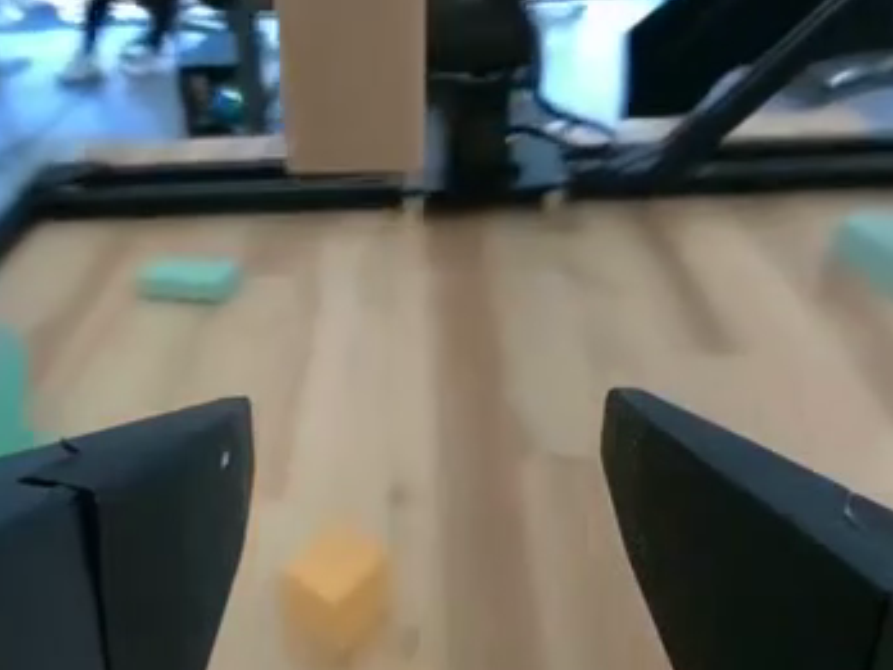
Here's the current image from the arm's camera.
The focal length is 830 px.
As seen in this image, should the gripper go up or down to move away from the small orange block located at column 337, row 584?
=> Up
To back the gripper away from the small orange block located at column 337, row 584 along the image's horizontal axis, should it move left or right?
=> Right
